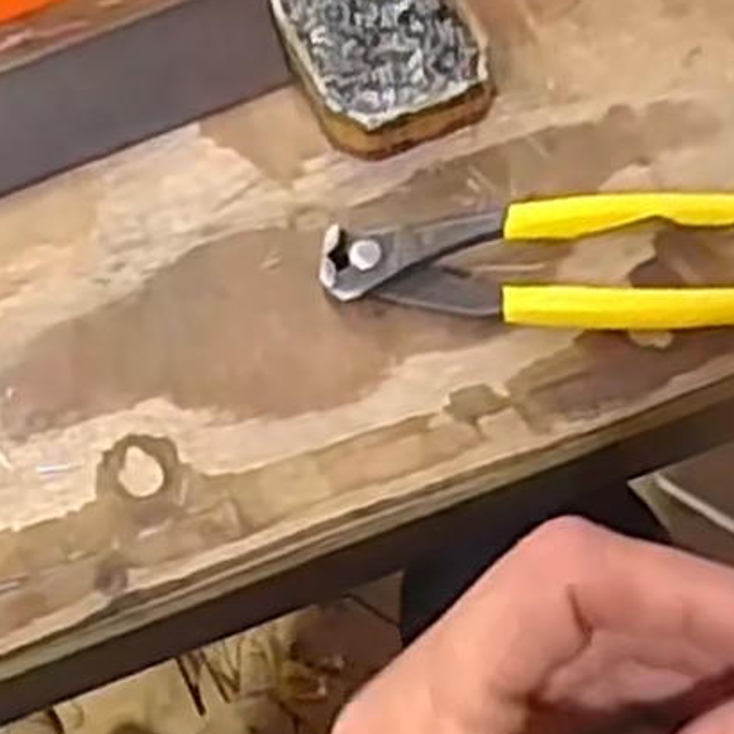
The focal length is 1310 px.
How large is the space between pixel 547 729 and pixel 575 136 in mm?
263

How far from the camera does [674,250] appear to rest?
43.0cm

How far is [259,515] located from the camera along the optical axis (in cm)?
39.5

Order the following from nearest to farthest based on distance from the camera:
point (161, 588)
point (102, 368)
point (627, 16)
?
point (161, 588) → point (102, 368) → point (627, 16)

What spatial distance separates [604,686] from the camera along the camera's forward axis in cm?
24.6

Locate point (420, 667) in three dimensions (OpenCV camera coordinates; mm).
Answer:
(9, 50, 212)

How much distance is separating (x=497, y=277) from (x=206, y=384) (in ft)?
0.33

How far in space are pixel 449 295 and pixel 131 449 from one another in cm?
11.4

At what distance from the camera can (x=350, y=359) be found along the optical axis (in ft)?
1.39

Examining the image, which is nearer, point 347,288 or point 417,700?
point 417,700

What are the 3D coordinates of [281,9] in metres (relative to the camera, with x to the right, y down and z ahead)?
(-0.029, -0.122, 0.470)

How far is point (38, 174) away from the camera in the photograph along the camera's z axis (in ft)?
1.55

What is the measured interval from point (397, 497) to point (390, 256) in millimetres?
81

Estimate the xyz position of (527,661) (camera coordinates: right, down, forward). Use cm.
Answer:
(2.6, 4.8, 21.0)

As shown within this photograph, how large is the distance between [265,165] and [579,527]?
27.5cm

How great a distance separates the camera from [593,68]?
1.544 feet

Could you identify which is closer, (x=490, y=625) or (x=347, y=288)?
(x=490, y=625)

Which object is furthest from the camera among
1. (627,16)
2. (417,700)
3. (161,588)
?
(627,16)

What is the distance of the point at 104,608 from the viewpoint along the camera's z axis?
388 millimetres

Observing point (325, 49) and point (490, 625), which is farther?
point (325, 49)

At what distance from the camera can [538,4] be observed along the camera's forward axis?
0.49 metres

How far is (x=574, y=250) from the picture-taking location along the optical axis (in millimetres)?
436

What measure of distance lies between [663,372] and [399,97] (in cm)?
13.2
